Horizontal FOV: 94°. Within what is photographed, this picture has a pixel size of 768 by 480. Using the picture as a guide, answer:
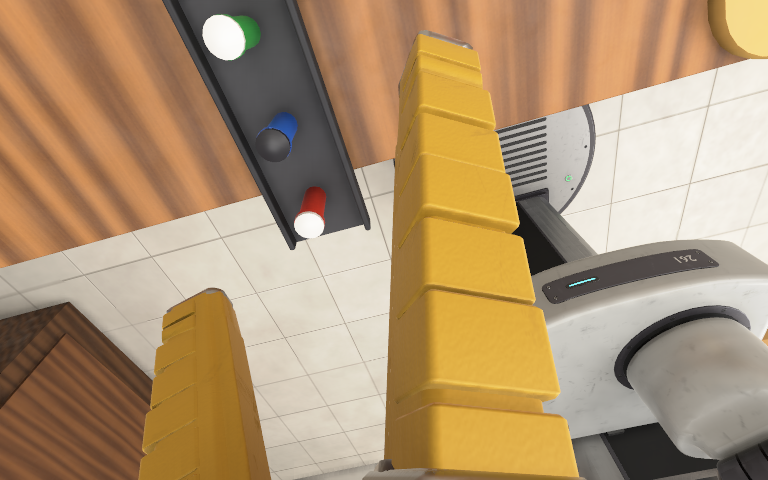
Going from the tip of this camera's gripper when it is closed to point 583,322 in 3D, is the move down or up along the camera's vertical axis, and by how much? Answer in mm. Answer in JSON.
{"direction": "down", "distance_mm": 82}

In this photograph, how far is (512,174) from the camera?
3.440 ft

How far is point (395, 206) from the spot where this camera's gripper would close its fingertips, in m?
0.062

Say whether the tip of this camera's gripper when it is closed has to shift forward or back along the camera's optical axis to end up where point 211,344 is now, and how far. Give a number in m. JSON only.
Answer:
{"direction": "back", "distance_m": 0.027}

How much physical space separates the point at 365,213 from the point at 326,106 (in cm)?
11.0

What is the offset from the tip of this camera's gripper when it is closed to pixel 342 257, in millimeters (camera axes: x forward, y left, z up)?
(1339, 166, -65)

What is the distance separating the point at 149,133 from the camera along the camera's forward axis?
12.92 inches

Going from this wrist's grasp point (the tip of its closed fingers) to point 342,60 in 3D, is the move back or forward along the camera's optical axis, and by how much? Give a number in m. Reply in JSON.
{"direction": "forward", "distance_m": 0.164}

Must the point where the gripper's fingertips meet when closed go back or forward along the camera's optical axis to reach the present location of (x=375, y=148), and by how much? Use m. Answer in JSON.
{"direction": "forward", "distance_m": 0.209}

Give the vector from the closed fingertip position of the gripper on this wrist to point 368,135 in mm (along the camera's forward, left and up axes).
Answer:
(201, 10, 107)

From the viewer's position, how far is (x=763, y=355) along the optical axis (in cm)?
34.7

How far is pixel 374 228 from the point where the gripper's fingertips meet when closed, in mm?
1272

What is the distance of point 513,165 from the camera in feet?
3.384

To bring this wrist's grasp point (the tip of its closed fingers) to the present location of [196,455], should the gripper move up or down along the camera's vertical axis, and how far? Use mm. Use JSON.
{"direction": "down", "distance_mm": 42}

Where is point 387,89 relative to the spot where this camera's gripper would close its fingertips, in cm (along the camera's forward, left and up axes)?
(18.0, -0.8, 14.2)

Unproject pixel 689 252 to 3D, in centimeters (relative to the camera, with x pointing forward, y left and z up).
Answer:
(40.8, -34.7, -1.4)

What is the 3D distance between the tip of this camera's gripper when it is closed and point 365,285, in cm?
144.5

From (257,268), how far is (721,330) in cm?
141.2

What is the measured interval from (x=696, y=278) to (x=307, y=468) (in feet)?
8.822

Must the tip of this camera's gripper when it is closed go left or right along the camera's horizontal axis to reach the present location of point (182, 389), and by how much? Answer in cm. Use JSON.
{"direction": "left", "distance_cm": 5.1}
